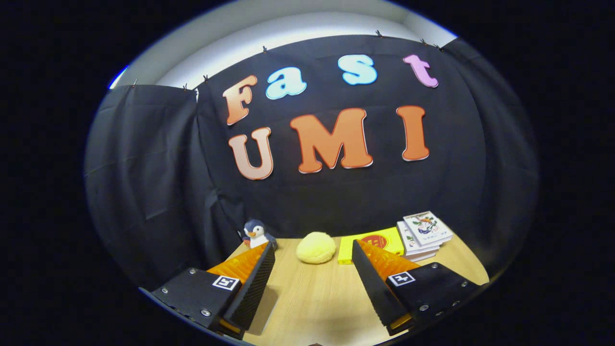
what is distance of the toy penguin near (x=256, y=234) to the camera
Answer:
663 mm
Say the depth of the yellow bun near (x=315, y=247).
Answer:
572 mm
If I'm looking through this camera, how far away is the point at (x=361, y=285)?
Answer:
411 mm
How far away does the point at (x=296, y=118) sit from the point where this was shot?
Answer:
753 mm
